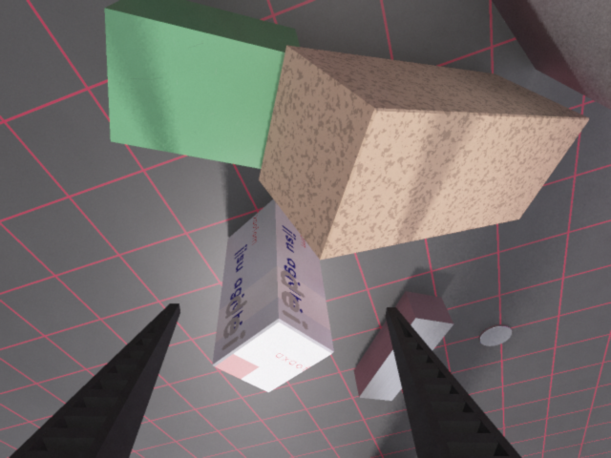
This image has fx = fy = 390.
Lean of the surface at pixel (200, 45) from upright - 90°
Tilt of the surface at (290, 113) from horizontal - 65°
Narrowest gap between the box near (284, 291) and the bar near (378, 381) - 8.2 centimeters
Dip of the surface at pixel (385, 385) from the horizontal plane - 0°
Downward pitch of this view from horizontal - 52°
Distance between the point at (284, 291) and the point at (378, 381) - 16.1 centimeters
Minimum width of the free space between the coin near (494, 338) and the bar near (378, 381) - 5.0 centimeters
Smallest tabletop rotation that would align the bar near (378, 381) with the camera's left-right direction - 72°
